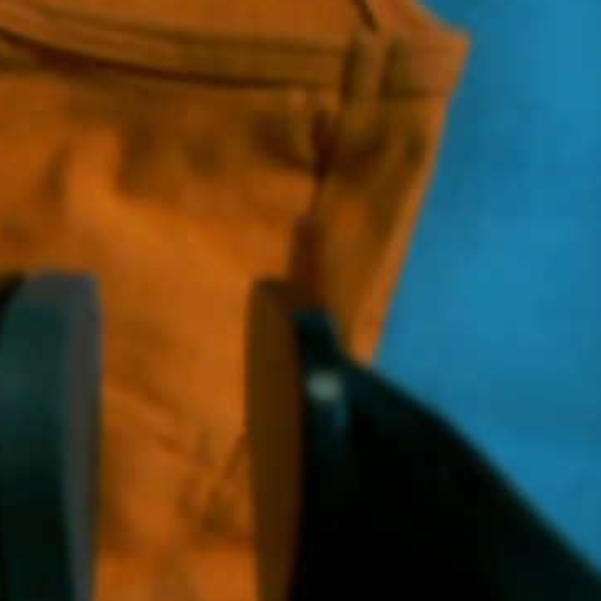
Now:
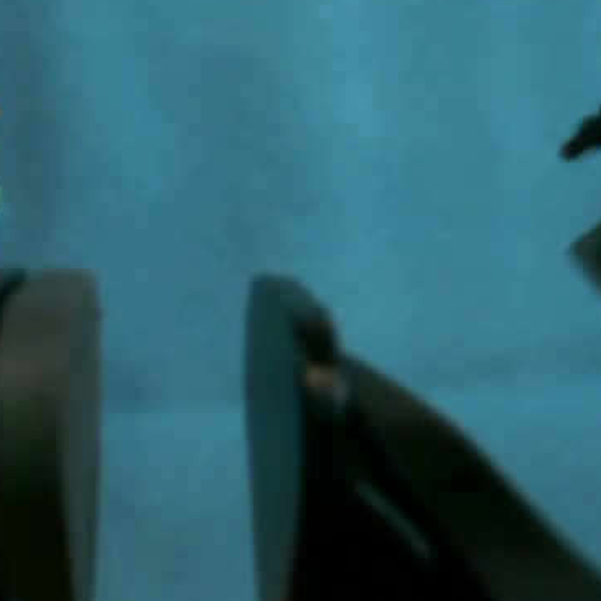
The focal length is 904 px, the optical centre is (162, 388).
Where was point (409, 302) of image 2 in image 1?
out of view
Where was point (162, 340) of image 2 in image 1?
[568, 360]
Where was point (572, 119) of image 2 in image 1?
out of view
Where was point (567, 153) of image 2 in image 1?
out of view
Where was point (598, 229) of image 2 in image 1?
out of view
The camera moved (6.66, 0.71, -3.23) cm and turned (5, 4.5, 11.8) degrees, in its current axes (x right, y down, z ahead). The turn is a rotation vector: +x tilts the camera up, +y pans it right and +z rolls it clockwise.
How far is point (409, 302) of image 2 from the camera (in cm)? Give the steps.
Match in image 1: out of view, so can't triangulate
Estimated depth ≈ 22.6 cm
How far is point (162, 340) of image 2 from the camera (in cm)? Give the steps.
Match in image 1: (568, 360)
Lens distortion: small
Without the rotation = (568, 360) rotated by (-5, -4.5, -11.8) degrees = (479, 365)
Parallax in x = 479 - 162 = 317 px
Pixels from centre = 479 - 162 = 317 px
Depth = (focal length × move right - pixels from centre × move ahead) / parallax = (904 × 6.66 - 317 × (-3.23)) / 317 = (6020.64 - (-1023.91)) / 317 = 7044.55 / 317 = 22.2 cm
